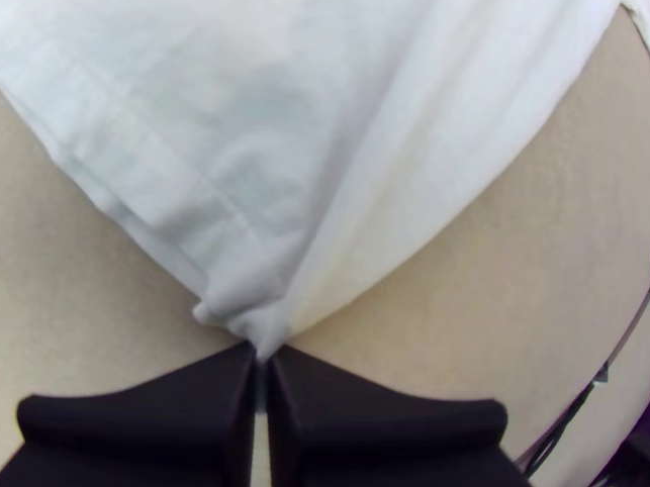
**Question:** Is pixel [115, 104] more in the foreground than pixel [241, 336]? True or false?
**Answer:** True

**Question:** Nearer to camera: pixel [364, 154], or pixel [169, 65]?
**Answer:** Pixel [169, 65]

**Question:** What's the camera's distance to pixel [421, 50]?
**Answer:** 10.6cm

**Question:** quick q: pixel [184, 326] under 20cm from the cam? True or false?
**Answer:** True

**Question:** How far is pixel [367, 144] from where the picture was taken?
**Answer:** 10.9cm

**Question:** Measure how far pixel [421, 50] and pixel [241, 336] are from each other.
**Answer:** 11.7cm

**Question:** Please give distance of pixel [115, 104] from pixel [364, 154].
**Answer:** 8.0cm

